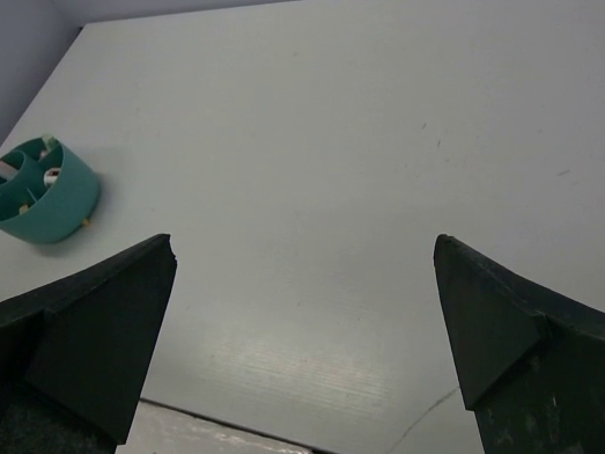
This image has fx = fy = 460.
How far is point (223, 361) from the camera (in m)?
0.513
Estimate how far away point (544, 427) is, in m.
0.078
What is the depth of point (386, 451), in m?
0.421
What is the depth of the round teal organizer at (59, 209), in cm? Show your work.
Real span ~ 14.2 cm
Opposite edges: (13, 235), (70, 149)
Span in the image = sqrt((70 - 13)**2 + (235 - 149)**2) = 103 px
Depth = focal length * real span / span in the image = 460 * 14.2 / 103 = 63.4 cm
